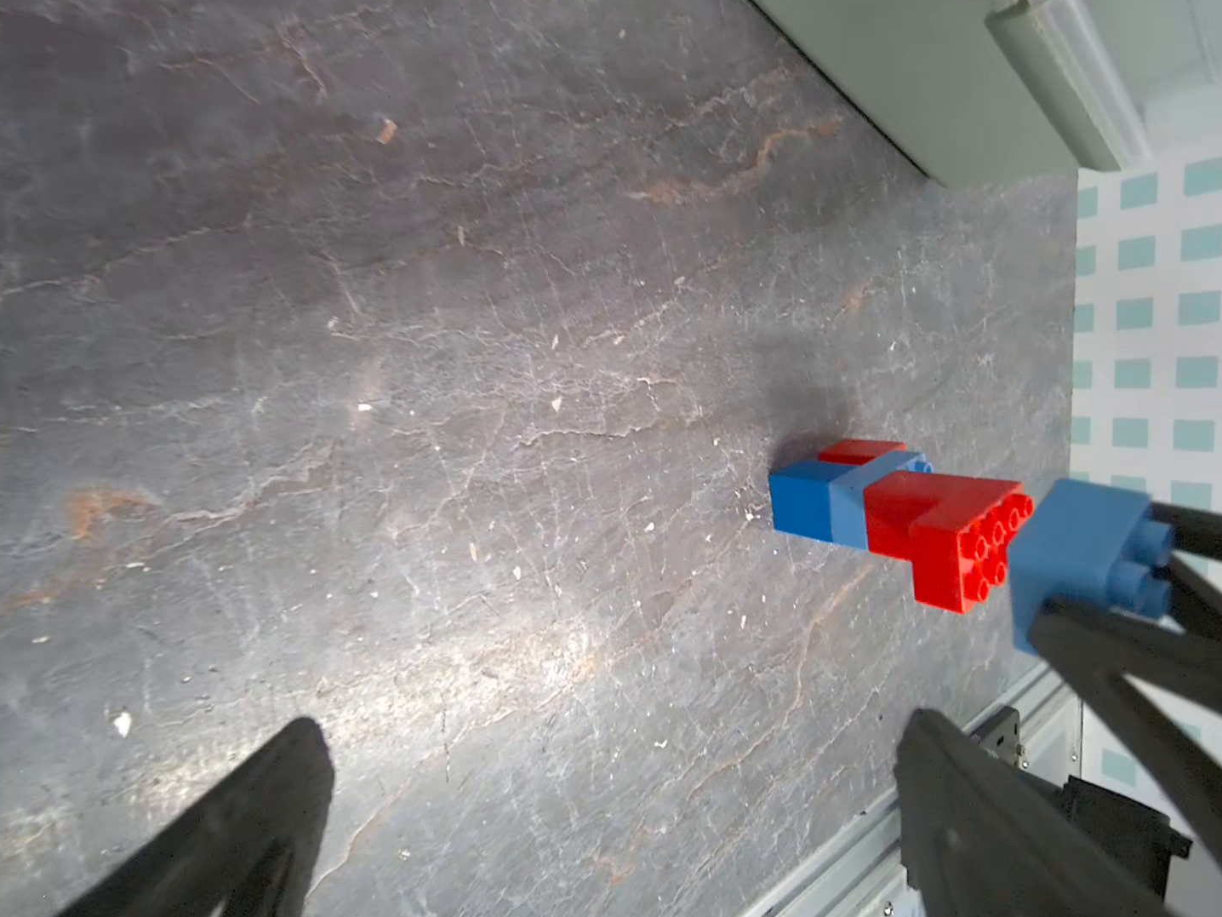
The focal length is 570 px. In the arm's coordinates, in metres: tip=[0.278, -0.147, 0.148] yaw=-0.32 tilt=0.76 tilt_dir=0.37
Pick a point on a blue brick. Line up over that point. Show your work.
Blue brick: pixel (1081, 555)
Where the gripper would land: (387, 582)
Offset right in the image ~ 0.115 m
Offset up in the image ~ 0.022 m
Image right, in the arm's axes = (cos(yaw), sin(yaw)) = (cos(-0.32), sin(-0.32)) = (0.949, -0.315)
Image up, in the arm's axes = (-sin(yaw), cos(yaw)) = (0.315, 0.949)
Move = offset right * image right + offset up * image up = 0.115 * (0.949, -0.315) + 0.022 * (0.315, 0.949) = (0.116, -0.015) m
New position = tip + move = (0.278, -0.147) + (0.116, -0.015) = (0.394, -0.162) m
Length of the move = sqrt(0.116**2 + (-0.015)**2) = 0.117 m
Lined up to begin with (within 0.02 m)? 0.117 >= 0.02, so no
